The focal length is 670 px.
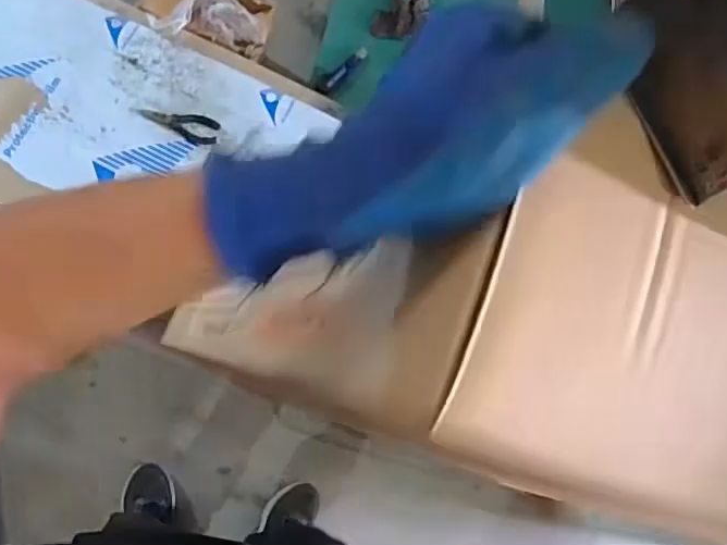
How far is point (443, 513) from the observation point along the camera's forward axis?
54.72 inches

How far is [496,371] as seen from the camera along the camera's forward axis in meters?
0.212

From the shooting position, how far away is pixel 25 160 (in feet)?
3.611

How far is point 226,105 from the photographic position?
1235 mm

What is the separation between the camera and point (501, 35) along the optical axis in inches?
8.20

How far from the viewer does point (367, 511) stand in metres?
1.336
